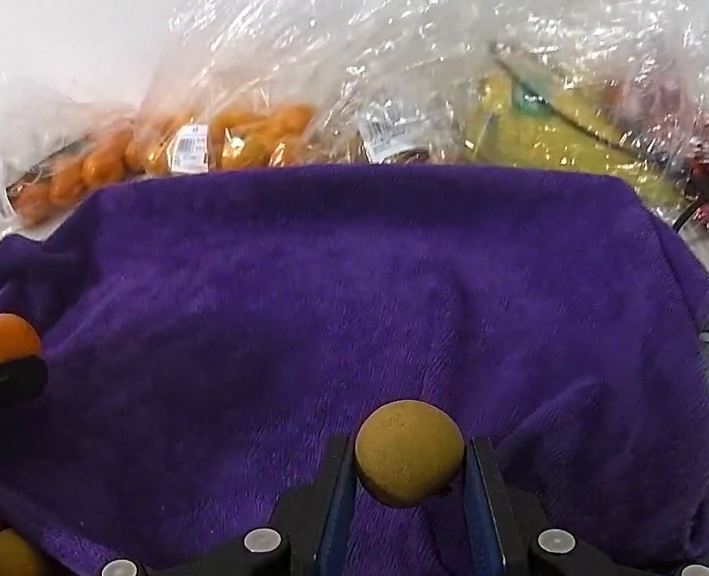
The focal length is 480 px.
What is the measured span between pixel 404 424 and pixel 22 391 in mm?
169

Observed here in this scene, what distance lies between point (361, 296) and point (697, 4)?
21.6 centimetres

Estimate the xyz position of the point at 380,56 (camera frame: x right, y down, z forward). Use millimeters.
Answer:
(13, -152, 286)

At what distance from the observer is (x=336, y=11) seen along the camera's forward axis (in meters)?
0.292

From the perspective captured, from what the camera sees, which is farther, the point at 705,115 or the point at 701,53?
the point at 705,115

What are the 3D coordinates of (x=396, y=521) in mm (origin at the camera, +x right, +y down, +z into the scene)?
(11, 69, 129)

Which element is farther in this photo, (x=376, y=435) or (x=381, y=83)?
(x=381, y=83)

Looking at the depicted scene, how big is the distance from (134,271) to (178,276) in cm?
3.8

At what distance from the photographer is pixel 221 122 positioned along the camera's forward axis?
323 millimetres

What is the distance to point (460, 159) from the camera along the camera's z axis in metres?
0.252

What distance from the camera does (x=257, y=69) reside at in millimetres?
317

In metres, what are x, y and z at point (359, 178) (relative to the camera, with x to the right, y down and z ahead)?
(0.002, -0.055, 0.235)

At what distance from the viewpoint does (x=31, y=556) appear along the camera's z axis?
11.4 cm

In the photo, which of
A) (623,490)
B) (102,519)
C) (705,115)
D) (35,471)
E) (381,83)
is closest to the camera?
(623,490)

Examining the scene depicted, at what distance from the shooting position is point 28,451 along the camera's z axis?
0.175 metres

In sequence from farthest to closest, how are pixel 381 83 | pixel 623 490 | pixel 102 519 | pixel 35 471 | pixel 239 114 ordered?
pixel 239 114
pixel 381 83
pixel 35 471
pixel 102 519
pixel 623 490

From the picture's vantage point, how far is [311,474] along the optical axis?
0.150 metres

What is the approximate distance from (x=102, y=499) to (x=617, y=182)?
254mm

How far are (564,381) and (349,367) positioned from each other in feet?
0.263

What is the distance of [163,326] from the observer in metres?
0.221

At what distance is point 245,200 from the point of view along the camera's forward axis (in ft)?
0.850

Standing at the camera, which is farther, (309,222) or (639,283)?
(309,222)

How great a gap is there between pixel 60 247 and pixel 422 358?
0.235 meters
